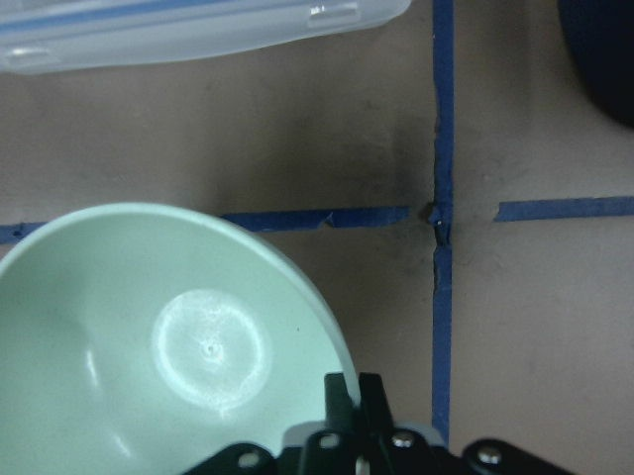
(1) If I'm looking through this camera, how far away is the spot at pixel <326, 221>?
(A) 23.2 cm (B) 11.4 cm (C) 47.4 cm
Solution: (A)
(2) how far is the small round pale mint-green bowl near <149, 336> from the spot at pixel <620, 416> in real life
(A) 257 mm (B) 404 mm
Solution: (A)
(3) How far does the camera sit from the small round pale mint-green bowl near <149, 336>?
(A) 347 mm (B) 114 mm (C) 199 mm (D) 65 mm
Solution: (C)
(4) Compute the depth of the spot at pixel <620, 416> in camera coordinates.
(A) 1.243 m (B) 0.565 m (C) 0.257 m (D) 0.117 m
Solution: (C)
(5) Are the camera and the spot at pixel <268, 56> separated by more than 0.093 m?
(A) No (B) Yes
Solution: (B)
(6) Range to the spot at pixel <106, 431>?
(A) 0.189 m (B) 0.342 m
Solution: (A)
